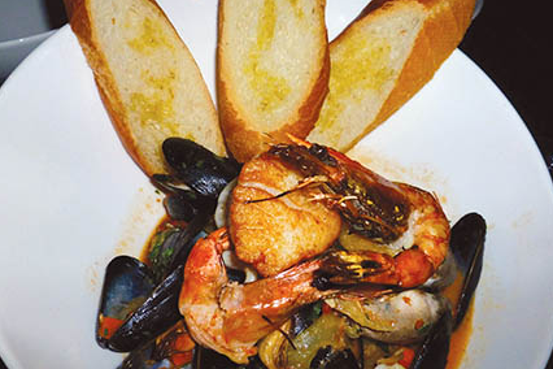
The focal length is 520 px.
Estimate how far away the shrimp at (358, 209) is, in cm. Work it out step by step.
Opposite edges: (268, 153), (449, 235)
Real span ≈ 9.9 cm
Apparent span = sqrt((449 - 268)^2 + (235 - 153)^2) = 199 px
Depth = focal length * real span / apparent span = 520 * 9.9 / 199 = 25.9 cm
